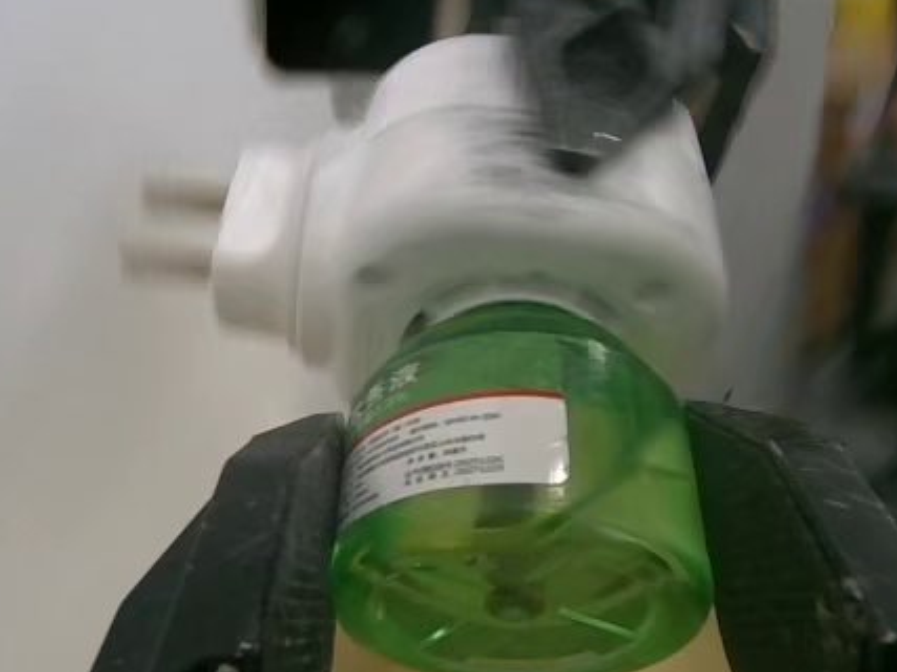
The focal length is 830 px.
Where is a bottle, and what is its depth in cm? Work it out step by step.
Position in the image: (522, 542)
Opposite edges: (343, 493), (696, 493)
Apparent span = 696 - 343 = 353 px
Real span ≈ 3.6 cm
Distance from the camera = focal length · real span / apparent span = 830 · 3.6 / 353 = 8.5 cm
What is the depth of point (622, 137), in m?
0.102
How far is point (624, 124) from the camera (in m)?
0.104
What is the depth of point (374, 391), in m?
0.092
